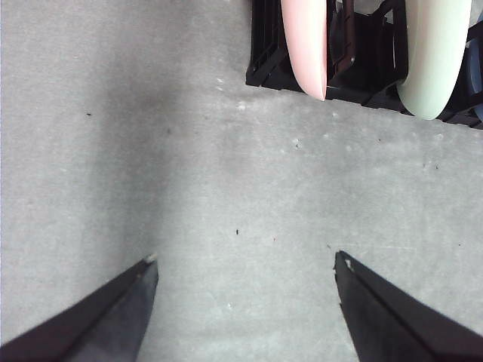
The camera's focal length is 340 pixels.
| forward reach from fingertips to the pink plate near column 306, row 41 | 8in |
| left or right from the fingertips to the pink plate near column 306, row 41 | Right |
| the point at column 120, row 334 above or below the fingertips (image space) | Below |
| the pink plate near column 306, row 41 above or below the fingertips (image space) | Above |
